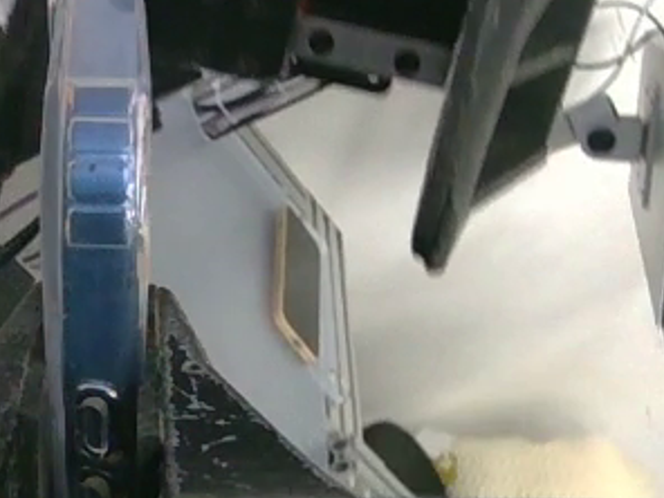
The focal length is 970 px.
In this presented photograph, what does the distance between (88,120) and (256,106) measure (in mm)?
851

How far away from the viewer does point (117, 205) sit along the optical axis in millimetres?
91

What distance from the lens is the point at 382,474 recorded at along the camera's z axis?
95.1 centimetres

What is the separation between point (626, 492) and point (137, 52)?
1.767 meters

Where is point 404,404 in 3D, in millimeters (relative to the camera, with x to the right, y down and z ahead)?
(107, 245, 1601)

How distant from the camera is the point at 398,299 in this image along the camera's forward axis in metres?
1.331

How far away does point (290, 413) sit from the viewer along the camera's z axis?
0.822 meters

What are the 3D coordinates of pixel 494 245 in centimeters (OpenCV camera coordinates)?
(19.3, -0.6, 125.4)

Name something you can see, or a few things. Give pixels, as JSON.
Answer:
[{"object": "clear phone case", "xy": [95, 227]}]

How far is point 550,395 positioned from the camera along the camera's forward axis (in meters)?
1.605

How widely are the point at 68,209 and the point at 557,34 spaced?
13.5 centimetres

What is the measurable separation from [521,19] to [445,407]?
4.859ft

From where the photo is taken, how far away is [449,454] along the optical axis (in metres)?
1.705

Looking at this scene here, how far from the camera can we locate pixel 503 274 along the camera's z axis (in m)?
1.313

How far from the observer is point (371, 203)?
114.1 cm
